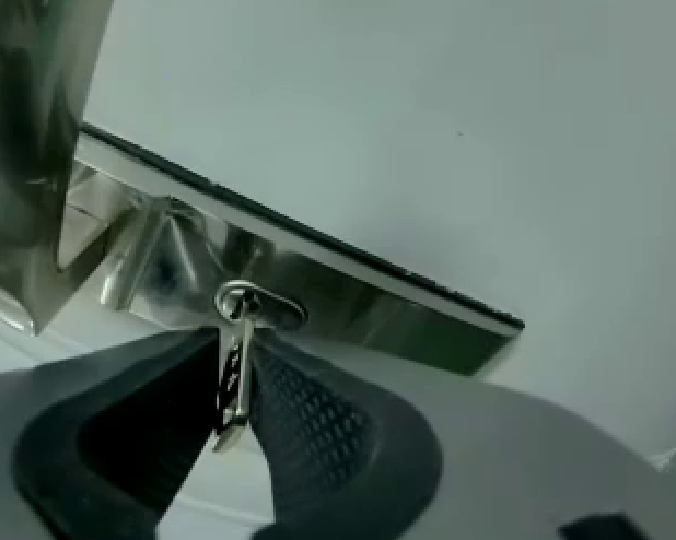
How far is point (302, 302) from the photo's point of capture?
14.4cm

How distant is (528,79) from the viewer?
103 mm

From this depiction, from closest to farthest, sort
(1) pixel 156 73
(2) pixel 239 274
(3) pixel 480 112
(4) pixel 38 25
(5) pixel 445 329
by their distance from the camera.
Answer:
(4) pixel 38 25, (1) pixel 156 73, (3) pixel 480 112, (2) pixel 239 274, (5) pixel 445 329

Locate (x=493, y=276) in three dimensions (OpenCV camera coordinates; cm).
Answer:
(6.9, 0.5, 15.1)

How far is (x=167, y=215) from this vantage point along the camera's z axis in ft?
0.337

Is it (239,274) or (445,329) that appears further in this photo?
(445,329)

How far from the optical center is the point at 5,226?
1.75 inches

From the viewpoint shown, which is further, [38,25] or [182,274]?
[182,274]

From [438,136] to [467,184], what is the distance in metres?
0.023

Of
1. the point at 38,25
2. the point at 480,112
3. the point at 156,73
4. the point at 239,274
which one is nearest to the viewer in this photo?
the point at 38,25

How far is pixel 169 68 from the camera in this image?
82mm

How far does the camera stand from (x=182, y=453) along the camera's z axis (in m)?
0.094

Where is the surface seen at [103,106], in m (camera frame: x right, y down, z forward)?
(-0.080, -0.054, 0.085)

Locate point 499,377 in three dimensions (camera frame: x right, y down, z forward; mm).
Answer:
(91, 62, 192)

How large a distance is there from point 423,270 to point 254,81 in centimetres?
9.8

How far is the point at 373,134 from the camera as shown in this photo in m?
0.107

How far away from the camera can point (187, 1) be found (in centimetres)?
7.1

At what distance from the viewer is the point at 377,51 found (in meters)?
0.091

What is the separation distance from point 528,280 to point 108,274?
0.611ft

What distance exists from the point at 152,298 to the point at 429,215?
11.7 cm

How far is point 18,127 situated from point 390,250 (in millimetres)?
125

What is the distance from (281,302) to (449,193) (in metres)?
0.080
